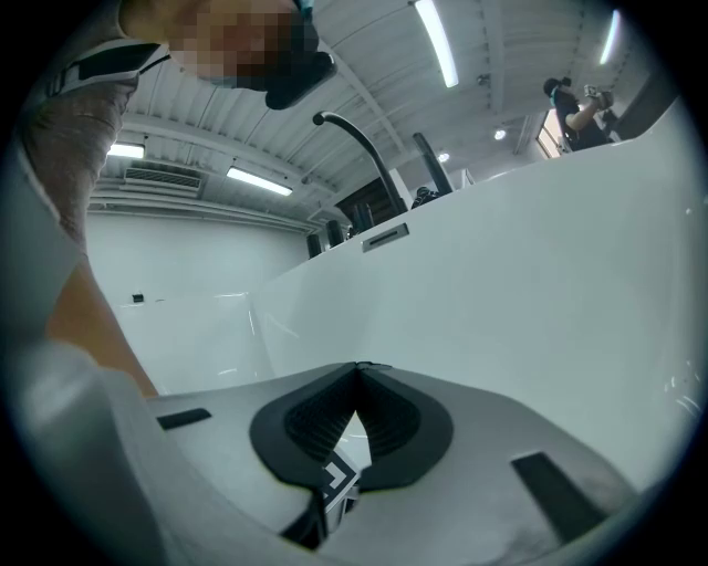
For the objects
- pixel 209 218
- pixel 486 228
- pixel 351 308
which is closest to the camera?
pixel 486 228

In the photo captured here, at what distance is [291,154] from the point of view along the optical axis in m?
2.246

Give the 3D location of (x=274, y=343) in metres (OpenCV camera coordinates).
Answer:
(-0.333, 0.264, 0.632)

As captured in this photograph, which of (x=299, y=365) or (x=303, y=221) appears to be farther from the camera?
(x=303, y=221)

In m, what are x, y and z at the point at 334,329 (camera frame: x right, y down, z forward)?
(-0.054, 0.135, 0.439)

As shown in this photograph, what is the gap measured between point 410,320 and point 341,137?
3028 mm

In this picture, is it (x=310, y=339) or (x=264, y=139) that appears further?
(x=264, y=139)

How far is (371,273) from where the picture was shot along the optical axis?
0.365m

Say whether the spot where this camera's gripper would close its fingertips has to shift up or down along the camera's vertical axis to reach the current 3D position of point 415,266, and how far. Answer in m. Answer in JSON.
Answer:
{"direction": "up", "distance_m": 0.079}

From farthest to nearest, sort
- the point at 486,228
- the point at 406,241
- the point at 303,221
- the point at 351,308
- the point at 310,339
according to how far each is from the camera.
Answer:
the point at 303,221 > the point at 310,339 > the point at 351,308 > the point at 406,241 > the point at 486,228

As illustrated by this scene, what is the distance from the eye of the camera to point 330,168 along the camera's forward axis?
2827 mm

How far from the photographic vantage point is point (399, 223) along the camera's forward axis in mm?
322

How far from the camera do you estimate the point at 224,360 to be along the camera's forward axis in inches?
22.81

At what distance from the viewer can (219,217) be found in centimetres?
260.9

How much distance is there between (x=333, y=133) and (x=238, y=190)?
2.056 meters

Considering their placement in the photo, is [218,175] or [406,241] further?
[218,175]

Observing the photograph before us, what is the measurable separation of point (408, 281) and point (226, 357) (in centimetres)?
80.6

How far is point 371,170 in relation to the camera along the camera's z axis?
288.8 centimetres

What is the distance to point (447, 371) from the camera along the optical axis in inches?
10.86

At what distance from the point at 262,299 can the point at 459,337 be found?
2.357 ft

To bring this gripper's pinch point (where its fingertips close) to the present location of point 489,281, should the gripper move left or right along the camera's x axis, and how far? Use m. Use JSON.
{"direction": "right", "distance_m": 0.233}

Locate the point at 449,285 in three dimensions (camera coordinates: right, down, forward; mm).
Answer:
(170, 10, 274)

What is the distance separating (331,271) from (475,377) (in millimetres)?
404

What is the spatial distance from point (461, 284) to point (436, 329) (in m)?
0.096

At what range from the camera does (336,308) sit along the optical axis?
1.410ft

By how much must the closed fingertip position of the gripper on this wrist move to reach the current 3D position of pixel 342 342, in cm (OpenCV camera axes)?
(-2.6, 11.2, 31.8)

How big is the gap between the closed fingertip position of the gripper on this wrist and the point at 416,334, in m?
0.249
